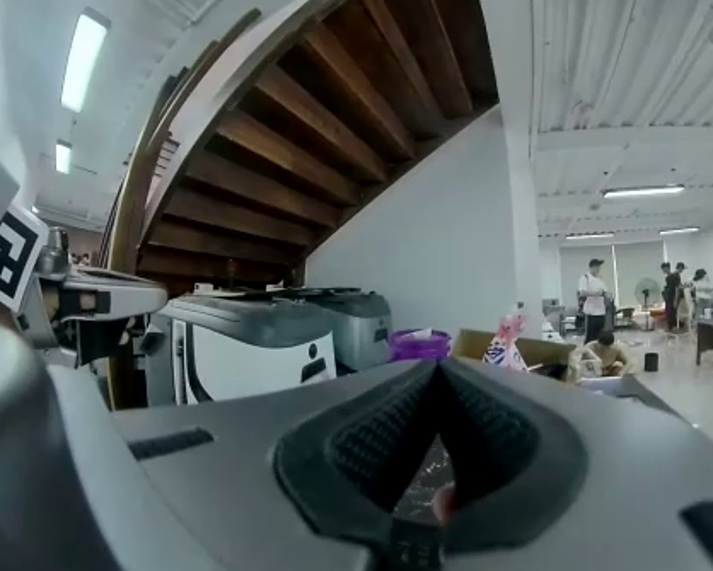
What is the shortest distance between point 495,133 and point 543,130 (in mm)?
793

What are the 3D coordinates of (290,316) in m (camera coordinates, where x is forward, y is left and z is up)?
(0.879, 0.214, -0.101)

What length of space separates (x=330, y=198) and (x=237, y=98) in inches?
41.31

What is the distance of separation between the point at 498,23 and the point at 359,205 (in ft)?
4.992

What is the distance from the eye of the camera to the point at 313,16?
2.179 ft

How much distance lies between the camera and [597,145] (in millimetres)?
1355

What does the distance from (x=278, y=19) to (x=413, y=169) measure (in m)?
1.275

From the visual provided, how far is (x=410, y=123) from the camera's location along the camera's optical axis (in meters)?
1.449

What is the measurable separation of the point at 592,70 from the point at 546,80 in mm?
345

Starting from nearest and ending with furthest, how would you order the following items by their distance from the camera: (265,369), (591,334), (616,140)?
(265,369) < (616,140) < (591,334)

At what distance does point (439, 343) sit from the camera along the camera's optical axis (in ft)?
1.978

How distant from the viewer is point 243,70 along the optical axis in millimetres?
858

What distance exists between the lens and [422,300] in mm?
1718

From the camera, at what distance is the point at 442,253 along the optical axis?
163.1cm

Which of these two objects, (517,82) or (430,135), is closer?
(517,82)

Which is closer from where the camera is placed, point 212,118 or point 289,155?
point 212,118

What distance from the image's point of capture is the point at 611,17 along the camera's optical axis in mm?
419

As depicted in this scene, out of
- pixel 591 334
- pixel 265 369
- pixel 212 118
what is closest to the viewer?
pixel 265 369

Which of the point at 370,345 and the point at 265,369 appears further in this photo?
the point at 370,345

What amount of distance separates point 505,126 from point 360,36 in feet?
3.962

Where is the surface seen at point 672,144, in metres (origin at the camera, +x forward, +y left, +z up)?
(0.930, -2.847, 1.204)

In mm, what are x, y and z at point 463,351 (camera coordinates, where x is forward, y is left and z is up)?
(1075, -452, -311)

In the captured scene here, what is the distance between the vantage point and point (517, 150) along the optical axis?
60.55 inches
